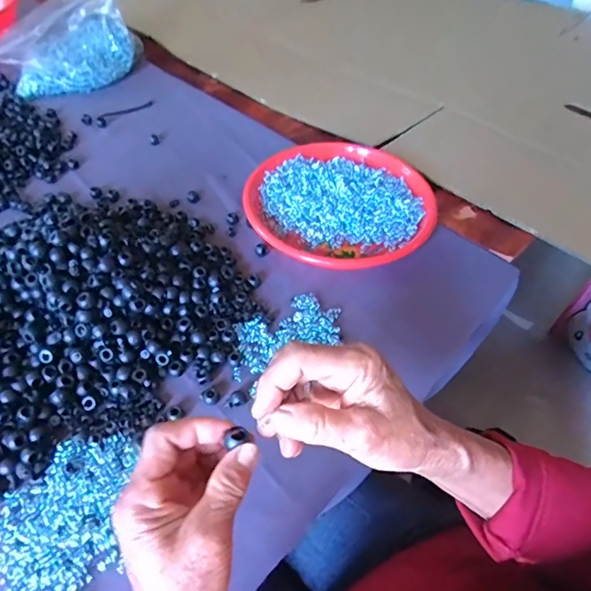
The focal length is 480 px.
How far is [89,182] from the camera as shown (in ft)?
2.149

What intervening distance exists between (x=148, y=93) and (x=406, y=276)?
0.571 meters

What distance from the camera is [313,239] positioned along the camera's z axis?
1.906 ft

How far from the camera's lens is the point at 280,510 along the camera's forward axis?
0.391m

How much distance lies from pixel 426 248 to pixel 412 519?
30.7 centimetres

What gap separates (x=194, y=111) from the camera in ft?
2.570

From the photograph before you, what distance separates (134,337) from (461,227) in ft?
1.378

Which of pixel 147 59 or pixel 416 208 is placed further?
pixel 147 59

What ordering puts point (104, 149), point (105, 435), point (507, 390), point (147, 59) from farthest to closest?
point (507, 390) → point (147, 59) → point (104, 149) → point (105, 435)

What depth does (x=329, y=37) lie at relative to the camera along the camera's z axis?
1.244 meters

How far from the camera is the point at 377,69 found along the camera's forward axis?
3.907ft

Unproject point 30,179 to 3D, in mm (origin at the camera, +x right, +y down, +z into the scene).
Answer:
(-358, -156, 644)

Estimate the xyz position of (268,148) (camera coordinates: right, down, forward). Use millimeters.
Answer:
(-40, -219, 712)

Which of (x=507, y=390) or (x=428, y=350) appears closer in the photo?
(x=428, y=350)

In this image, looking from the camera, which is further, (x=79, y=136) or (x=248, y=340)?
(x=79, y=136)

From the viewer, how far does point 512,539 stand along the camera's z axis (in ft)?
1.009

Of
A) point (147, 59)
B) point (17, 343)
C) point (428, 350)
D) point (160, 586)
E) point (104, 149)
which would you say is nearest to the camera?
point (160, 586)

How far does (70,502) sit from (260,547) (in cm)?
15.4

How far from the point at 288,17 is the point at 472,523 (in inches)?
50.83

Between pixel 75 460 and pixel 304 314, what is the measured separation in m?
0.251

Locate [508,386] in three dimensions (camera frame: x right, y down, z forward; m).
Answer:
(0.608, 0.259, 1.353)

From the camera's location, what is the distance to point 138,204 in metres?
0.606

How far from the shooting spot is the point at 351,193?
620 mm
